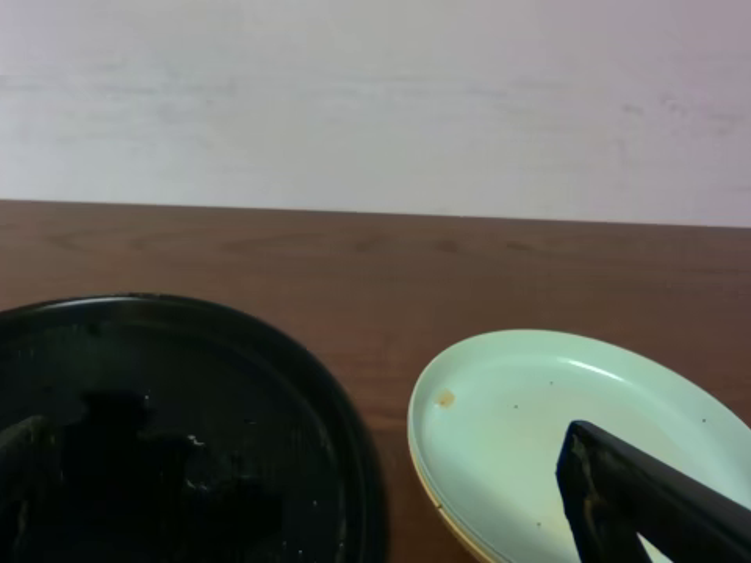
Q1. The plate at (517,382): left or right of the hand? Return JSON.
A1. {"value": "right"}

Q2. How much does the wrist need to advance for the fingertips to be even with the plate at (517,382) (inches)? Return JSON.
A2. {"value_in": 8.1}

